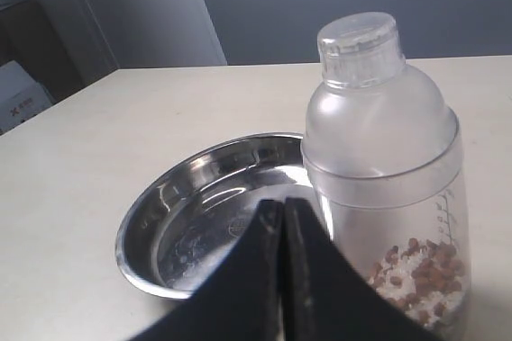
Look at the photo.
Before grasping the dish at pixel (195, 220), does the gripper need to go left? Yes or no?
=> yes
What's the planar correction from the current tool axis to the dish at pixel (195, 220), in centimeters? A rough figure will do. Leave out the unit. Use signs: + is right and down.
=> (-7, 14)
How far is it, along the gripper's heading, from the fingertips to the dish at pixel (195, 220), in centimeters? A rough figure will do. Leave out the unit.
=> 21
